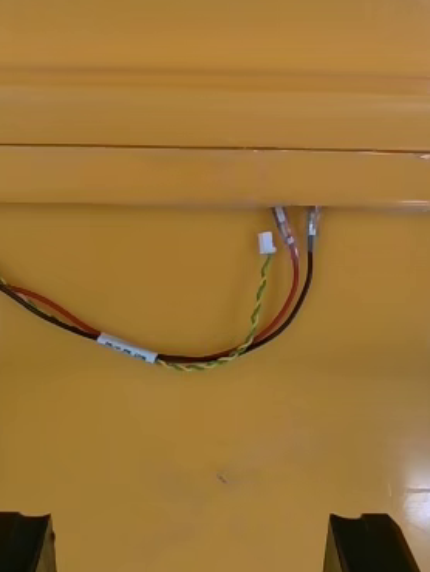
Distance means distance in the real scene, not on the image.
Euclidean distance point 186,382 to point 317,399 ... 2.2 in
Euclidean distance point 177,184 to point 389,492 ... 7.3 in
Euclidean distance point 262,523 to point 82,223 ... 6.1 in
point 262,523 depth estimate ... 10.9 in
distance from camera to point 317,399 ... 10.2 in
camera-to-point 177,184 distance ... 6.4 in
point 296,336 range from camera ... 9.8 in
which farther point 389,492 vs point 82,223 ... point 389,492
